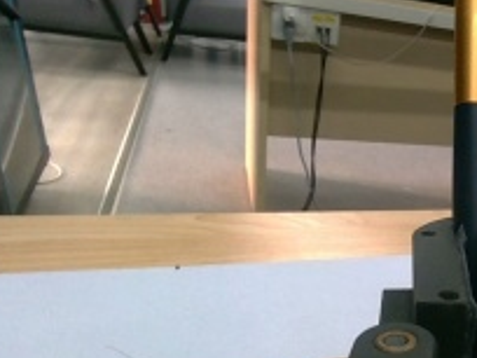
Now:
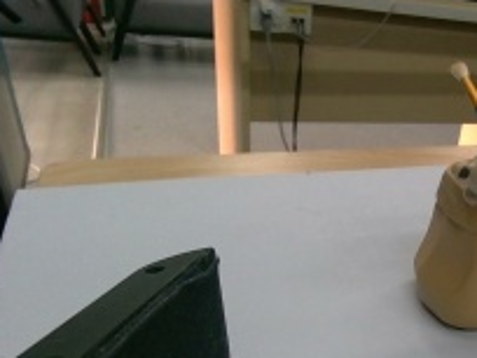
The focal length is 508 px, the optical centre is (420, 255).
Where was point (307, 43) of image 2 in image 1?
[331, 54]
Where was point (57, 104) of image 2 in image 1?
[96, 102]
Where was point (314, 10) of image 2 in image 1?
[342, 19]
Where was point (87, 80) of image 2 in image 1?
[133, 79]
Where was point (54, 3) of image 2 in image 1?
[107, 3]
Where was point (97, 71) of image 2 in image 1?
[143, 71]
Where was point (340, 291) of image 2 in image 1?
out of view
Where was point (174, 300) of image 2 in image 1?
on the gripper
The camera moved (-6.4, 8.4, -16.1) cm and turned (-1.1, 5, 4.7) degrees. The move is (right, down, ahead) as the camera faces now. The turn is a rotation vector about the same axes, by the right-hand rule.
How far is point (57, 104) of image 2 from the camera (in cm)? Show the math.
Same point in image 1: (96, 102)
Lens distortion: small
Without the rotation = (96, 102) rotated by (1.1, -5, -4.7) degrees = (15, 112)
Shift in x = 15 - 57 = -42 px
Pixels from centre = 15 - 420 = -405 px
Depth = (focal length × move right - pixels from centre × move ahead) / shift = (508 × (-6.4) - (-405) × (-16.1)) / (-42) = (-3251.2 - 6520.5) / (-42) = -9771.7 / (-42) = 232.7 cm
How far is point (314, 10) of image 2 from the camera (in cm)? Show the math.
Same point in image 1: (342, 19)
Lens distortion: small
Without the rotation = (342, 19) rotated by (1.1, -5, -4.7) degrees = (275, 12)
Shift in x = 275 - 314 = -39 px
Pixels from centre = 275 - 420 = -145 px
Depth = (focal length × move right - pixels from centre × move ahead) / shift = (508 × (-6.4) - (-145) × (-16.1)) / (-39) = (-3251.2 - 2334.5) / (-39) = -5585.7 / (-39) = 143.2 cm
